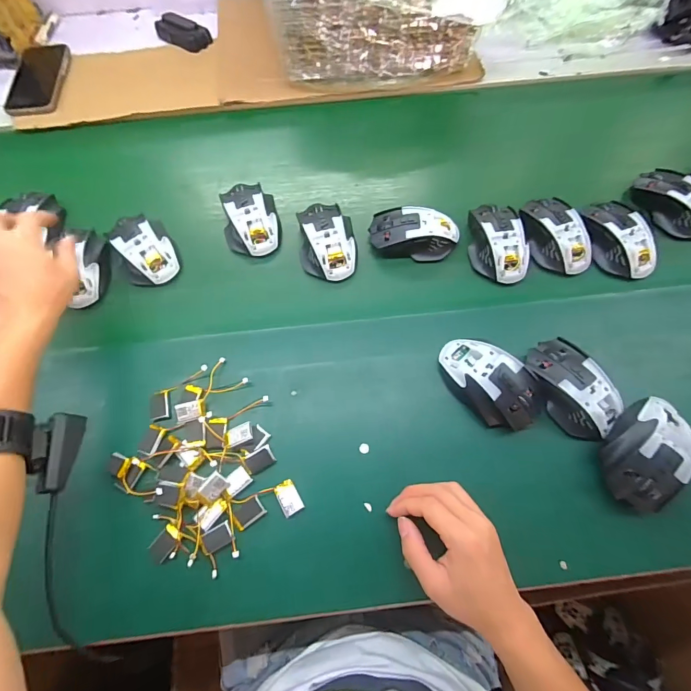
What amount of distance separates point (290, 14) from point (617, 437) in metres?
0.669

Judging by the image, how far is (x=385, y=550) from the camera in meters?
0.379

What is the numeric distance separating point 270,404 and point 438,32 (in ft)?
1.982

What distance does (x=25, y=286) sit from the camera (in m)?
0.371

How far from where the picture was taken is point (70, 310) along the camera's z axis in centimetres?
48.4

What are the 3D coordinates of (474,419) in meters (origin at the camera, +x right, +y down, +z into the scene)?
(0.145, 0.084, 0.440)

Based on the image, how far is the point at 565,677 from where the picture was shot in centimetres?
32.6

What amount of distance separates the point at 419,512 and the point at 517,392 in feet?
0.529

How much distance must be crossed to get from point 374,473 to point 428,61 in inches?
25.12

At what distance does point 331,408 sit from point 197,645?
0.486m

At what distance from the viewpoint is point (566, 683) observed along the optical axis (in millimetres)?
324

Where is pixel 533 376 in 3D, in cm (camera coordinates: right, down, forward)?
(20.6, 3.4, 42.6)

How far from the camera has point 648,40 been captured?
69.0 centimetres

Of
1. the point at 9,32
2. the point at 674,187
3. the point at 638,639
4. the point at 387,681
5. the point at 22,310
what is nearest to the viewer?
the point at 22,310

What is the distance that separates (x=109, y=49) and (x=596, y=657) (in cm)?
158.0

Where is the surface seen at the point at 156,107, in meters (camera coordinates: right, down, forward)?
(-0.308, -0.387, 0.635)

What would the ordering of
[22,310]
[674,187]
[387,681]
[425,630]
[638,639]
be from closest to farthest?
[22,310]
[387,681]
[425,630]
[674,187]
[638,639]

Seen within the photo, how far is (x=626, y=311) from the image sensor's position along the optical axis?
1.647ft

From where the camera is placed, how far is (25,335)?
35.1 cm

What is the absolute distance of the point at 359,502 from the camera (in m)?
0.403

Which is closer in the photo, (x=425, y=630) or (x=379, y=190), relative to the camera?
(x=425, y=630)

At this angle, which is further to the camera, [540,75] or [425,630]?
[540,75]

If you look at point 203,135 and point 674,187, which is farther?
point 203,135
